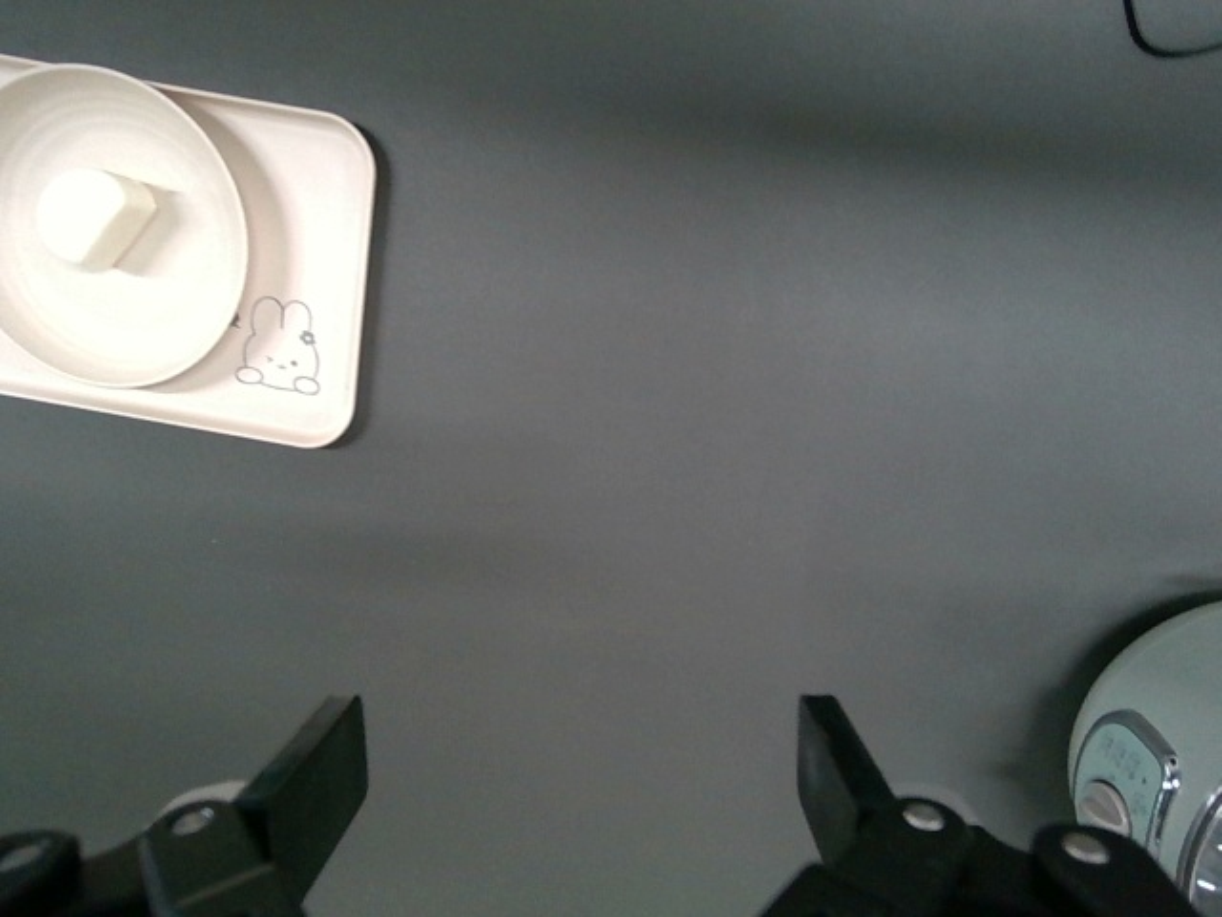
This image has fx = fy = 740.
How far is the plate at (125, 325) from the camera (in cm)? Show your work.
Actual size: about 20.5 cm
Edges: (124, 75), (124, 386)
Size in the image = 386 - 75 = 311 px
Distance = focal length * actual size / size in the image = 740 * 20.5 / 311 = 48.8 cm
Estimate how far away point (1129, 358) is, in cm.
49.1
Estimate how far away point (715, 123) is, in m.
0.470
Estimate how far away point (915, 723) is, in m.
0.558
